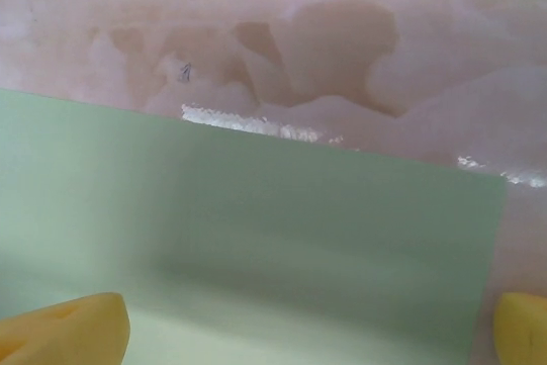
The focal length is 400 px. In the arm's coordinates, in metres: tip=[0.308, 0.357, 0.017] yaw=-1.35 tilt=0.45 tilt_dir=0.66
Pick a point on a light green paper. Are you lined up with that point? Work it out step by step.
Light green paper: pixel (372, 241)
Going straight down, the gripper lands at: (318, 298)
Offset right in the picture ~ 0.014 m
Offset up in the picture ~ 0.015 m
Picture right, in the arm's axes = (cos(yaw), sin(yaw)) = (cos(-1.35), sin(-1.35)) = (0.219, -0.976)
Picture up, in the arm's axes = (-sin(yaw), cos(yaw)) = (0.976, 0.219)
Move = offset right * picture right + offset up * picture up = 0.014 * (0.219, -0.976) + 0.015 * (0.976, 0.219) = (0.018, -0.010) m
Target = tip + move = (0.308, 0.357) + (0.018, -0.010) = (0.326, 0.347) m
Distance to move = sqrt(0.018**2 + (-0.010)**2) = 0.021 m
Lined up (within 0.02 m)? 0.021 >= 0.02, so no
